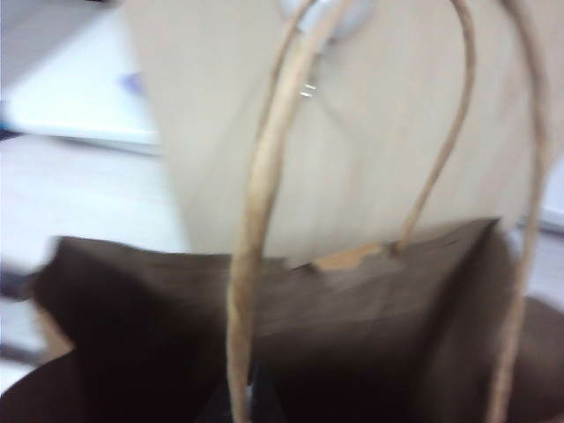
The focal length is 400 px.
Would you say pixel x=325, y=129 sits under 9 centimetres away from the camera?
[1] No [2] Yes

1

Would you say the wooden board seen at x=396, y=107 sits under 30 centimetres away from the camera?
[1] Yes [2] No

1

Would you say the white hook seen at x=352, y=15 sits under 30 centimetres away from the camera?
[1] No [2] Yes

2

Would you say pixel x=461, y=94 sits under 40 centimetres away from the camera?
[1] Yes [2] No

1

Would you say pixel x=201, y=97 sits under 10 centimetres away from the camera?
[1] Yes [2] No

2

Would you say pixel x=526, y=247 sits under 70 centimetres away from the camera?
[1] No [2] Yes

2

